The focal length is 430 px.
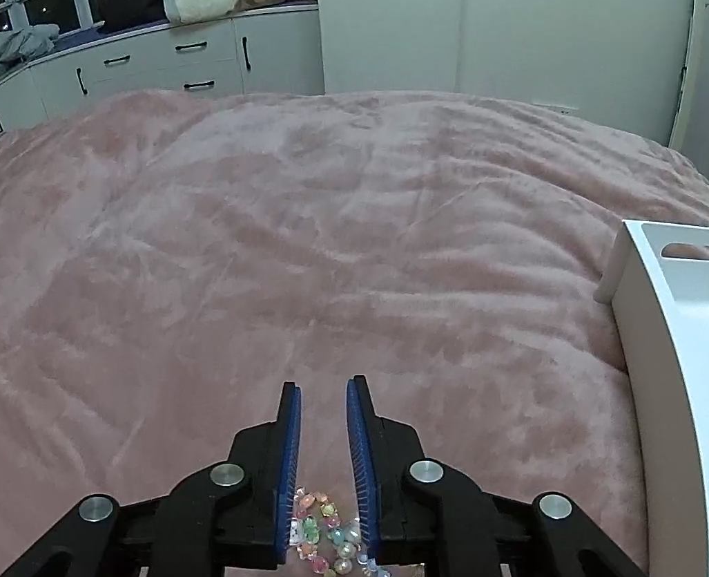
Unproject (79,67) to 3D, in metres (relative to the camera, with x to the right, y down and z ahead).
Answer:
(-1.153, -0.957, 1.351)

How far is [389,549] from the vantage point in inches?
2.58

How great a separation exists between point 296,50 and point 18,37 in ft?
4.36

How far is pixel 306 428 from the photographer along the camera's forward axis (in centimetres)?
29.0

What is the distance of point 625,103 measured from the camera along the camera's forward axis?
1.13 metres

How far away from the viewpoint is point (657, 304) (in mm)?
253

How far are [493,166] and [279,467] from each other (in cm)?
49.3

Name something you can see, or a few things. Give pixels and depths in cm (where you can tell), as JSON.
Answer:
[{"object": "tray", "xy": [651, 363], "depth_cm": 26.2}, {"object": "pink blanket", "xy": [209, 260], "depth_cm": 39.9}, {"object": "pastel bead bracelet", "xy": [340, 550]}]

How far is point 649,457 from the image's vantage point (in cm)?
24.4

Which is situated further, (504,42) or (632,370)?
(504,42)

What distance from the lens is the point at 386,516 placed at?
6.9cm

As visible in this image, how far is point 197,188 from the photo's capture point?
0.47 m

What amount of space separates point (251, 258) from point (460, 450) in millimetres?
259

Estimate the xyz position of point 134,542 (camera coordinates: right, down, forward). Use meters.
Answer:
(-0.037, 0.044, 0.056)

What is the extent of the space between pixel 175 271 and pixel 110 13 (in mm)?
1725

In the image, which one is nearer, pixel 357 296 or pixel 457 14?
pixel 357 296

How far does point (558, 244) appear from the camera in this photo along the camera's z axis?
410 mm

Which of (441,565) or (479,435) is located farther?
(479,435)
